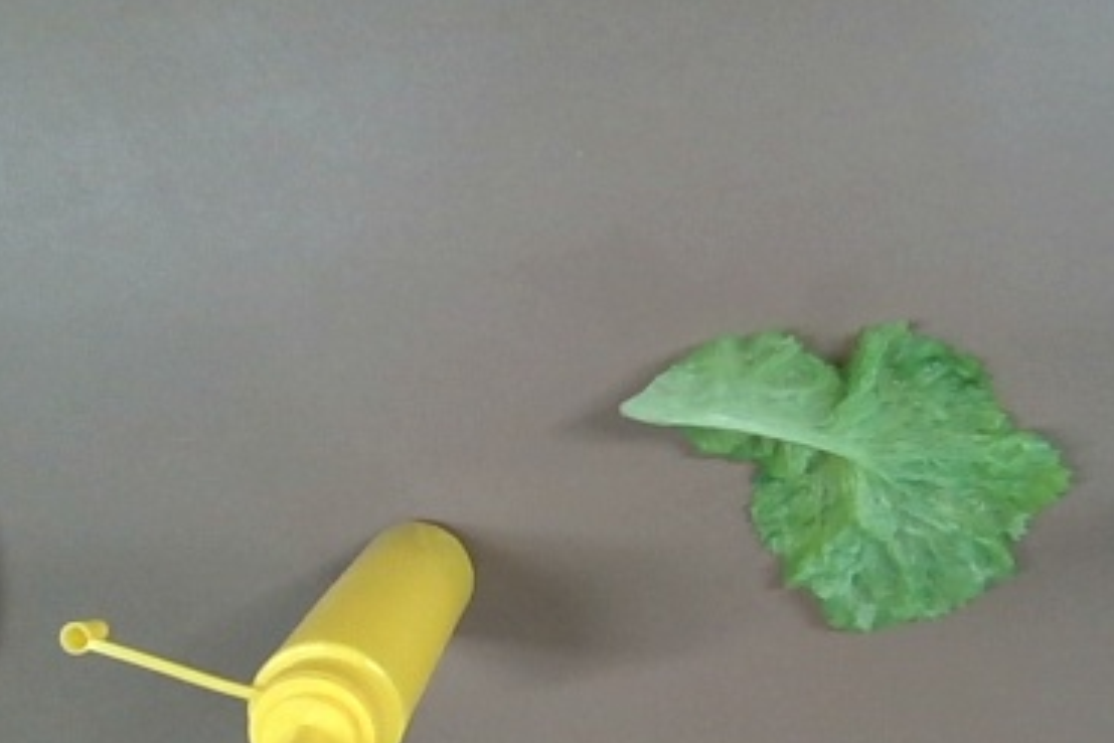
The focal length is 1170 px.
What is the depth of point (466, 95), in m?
0.440
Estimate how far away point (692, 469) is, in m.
0.474
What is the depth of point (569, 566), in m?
0.484
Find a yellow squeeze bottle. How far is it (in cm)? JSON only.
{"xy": [330, 705], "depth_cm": 34.2}
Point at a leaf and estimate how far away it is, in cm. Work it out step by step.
Pixel: (901, 484)
Edges: (751, 336), (990, 584)
Span in pixels = sqrt((990 - 751)^2 + (584 - 336)^2) = 344 px
Physical span: about 14.0 cm
Depth = focal length * physical span / span in pixels = 1170 * 14.0 / 344 = 47.6 cm
